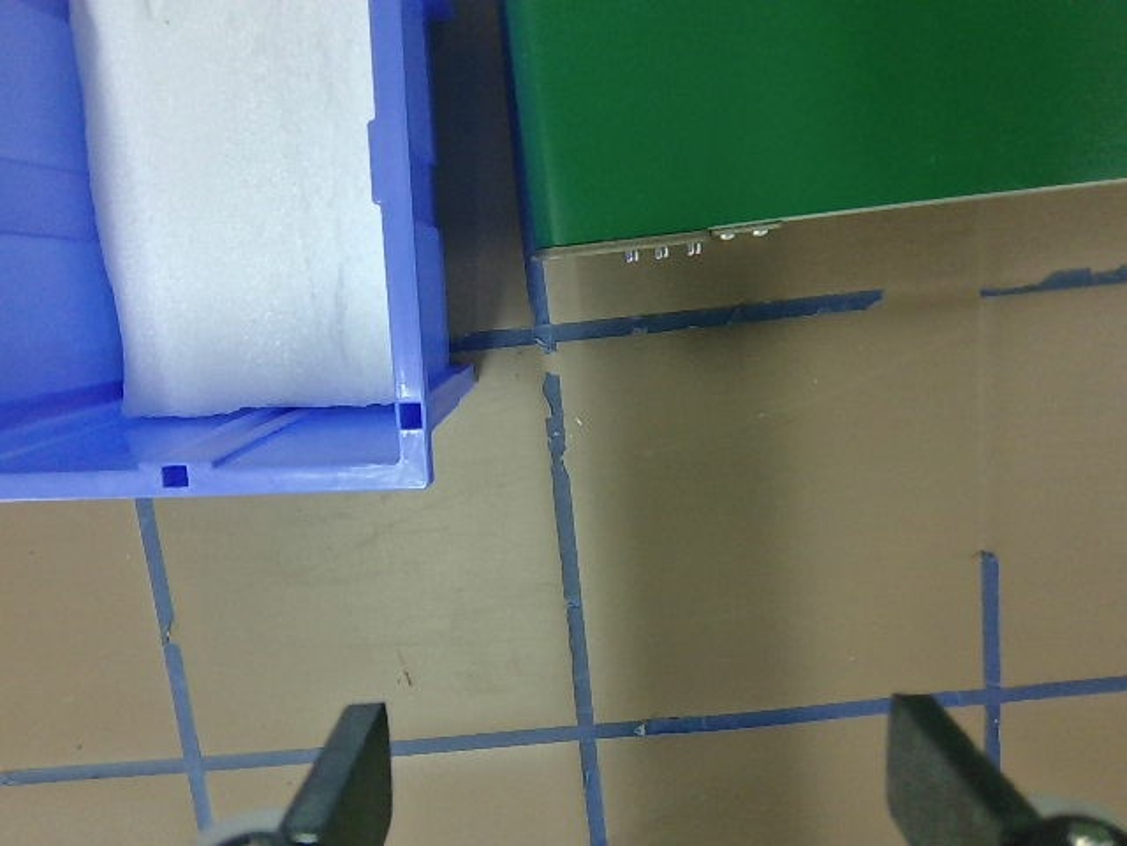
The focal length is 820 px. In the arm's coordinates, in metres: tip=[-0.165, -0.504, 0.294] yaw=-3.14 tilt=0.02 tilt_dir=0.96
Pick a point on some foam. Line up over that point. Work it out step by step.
Foam: pixel (240, 224)
Spot straight below the gripper: (600, 461)
Gap right in the image ≈ -0.175 m
Gap up in the image ≈ 0.127 m
Image right, in the arm's axes = (cos(yaw), sin(yaw)) = (cos(-3.14), sin(-3.14)) = (-1.000, -0.002)
Image up, in the arm's axes = (-sin(yaw), cos(yaw)) = (0.002, -1.000)
Move = gap right × image right + gap up × image up = -0.175 × (-1.000, -0.002) + 0.127 × (0.002, -1.000) = (0.175, -0.127) m
New position = tip + move = (-0.165, -0.504) + (0.175, -0.127) = (0.010, -0.631) m
Distance to move = √(0.175² + (-0.127)²) = 0.216 m
Lined up to begin with (within 0.02 m)? 0.216 ≥ 0.02, so no
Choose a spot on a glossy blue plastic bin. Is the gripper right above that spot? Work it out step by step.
Glossy blue plastic bin: pixel (67, 445)
Spot straight below the gripper: (600, 461)
Gap right in the image ≈ -0.237 m
Gap up in the image ≈ 0.027 m
Image right, in the arm's axes = (cos(yaw), sin(yaw)) = (cos(-3.14), sin(-3.14)) = (-1.000, -0.002)
Image up, in the arm's axes = (-sin(yaw), cos(yaw)) = (0.002, -1.000)
Move = gap right × image right + gap up × image up = -0.237 × (-1.000, -0.002) + 0.027 × (0.002, -1.000) = (0.237, -0.027) m
New position = tip + move = (-0.165, -0.504) + (0.237, -0.027) = (0.072, -0.531) m
Distance to move = √(0.237² + (-0.027)²) = 0.239 m
Lined up (within 0.02 m)? 0.239 ≥ 0.02, so no
